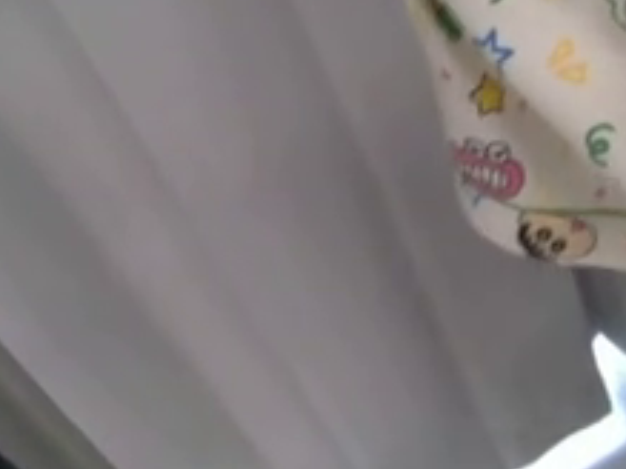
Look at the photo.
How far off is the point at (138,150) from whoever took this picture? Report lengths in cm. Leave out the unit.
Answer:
73.2
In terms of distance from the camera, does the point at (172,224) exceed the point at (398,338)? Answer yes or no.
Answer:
no
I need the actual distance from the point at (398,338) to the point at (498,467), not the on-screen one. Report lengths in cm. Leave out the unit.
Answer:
28.8
